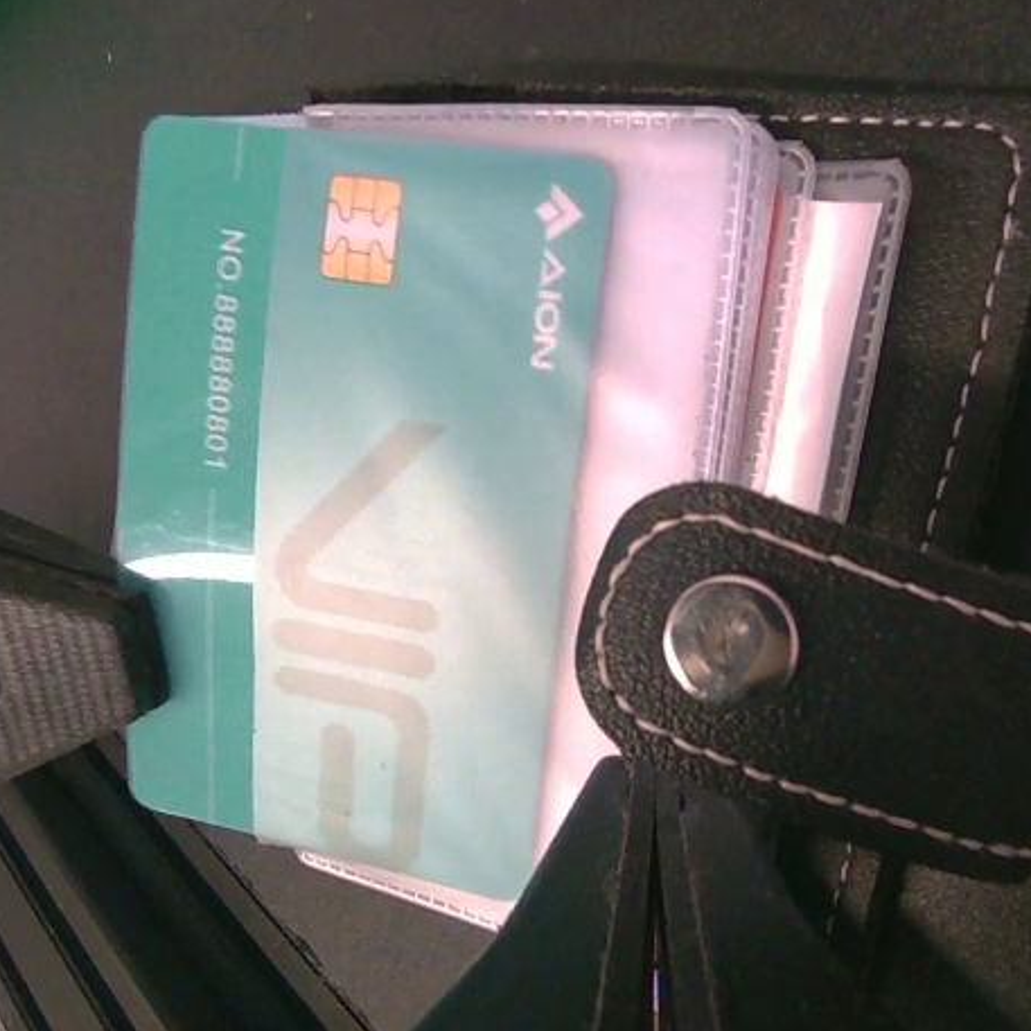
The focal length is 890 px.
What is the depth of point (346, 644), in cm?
9.9
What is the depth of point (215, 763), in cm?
10.7
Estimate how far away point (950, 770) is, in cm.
6.2
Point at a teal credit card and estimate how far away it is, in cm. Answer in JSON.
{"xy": [366, 312], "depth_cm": 9.3}
